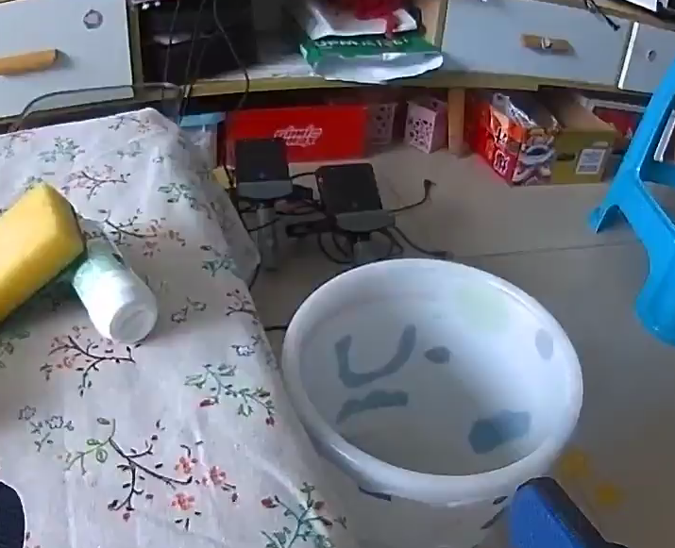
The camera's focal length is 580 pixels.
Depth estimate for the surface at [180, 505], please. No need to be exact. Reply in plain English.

Depth: 24 cm.

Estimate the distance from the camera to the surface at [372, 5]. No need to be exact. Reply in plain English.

Around 105 cm.

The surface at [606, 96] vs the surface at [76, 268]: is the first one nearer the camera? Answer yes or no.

no

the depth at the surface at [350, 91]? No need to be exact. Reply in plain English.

Depth: 116 cm.

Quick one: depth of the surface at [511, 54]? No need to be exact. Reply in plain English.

About 108 cm.

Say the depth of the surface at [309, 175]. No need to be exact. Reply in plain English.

I'd say 112 cm.

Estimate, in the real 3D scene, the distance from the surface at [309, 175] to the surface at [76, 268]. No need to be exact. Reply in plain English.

It comes to 83 cm.

